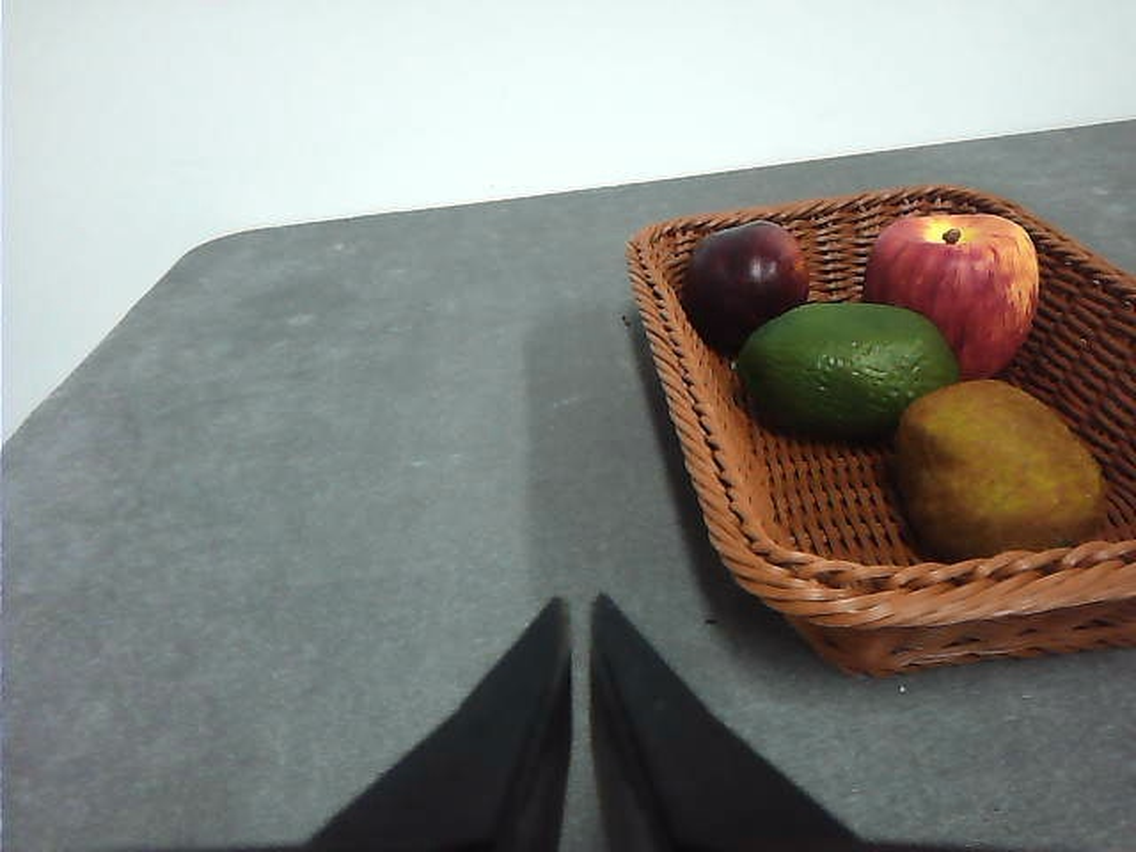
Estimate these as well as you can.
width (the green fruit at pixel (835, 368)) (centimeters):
5.4
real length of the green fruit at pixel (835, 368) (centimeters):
8.3
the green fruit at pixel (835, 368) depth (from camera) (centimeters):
30.6
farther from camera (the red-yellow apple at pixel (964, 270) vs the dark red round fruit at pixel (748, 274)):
dark red round fruit
